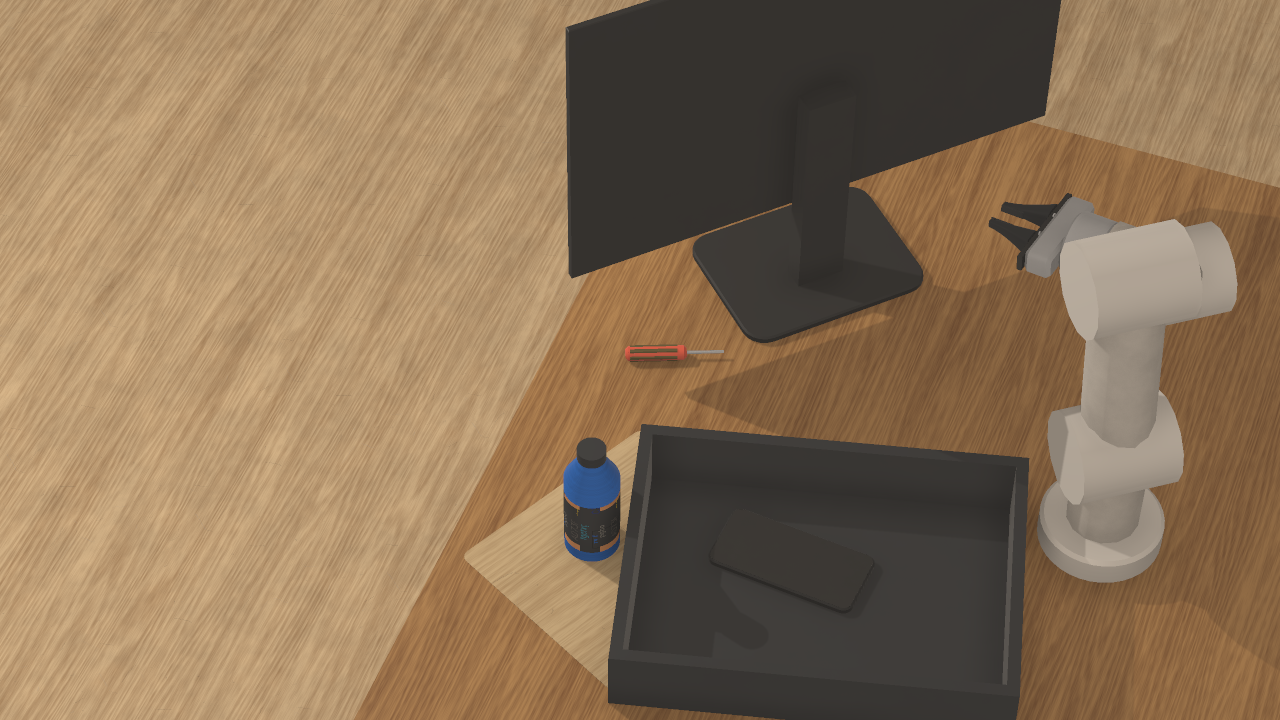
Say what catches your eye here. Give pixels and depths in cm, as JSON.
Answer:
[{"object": "monitor", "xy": [782, 134], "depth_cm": 345.1}, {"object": "screwdriver", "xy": [661, 352], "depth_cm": 353.3}]

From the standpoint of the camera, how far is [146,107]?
16.118 feet

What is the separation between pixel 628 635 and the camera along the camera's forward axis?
327.2cm

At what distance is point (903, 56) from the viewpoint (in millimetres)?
3449

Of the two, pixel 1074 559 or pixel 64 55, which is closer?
pixel 1074 559

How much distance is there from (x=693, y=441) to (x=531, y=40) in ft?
5.726

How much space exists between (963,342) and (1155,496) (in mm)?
300

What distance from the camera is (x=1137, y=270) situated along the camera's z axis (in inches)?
121.60

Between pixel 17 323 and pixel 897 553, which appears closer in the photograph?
pixel 897 553

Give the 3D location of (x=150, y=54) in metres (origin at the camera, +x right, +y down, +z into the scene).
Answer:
(-0.745, -0.465, 4.988)

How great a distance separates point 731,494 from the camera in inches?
134.63

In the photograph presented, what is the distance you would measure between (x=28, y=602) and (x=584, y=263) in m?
1.206

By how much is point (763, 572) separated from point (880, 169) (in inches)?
19.62

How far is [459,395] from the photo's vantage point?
4.545 meters

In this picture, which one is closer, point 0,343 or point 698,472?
point 698,472

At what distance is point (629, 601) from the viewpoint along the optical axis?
3.241 meters

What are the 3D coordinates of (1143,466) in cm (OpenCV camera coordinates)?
(49.8, 10.5, 324.3)

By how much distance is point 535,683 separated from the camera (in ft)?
10.709
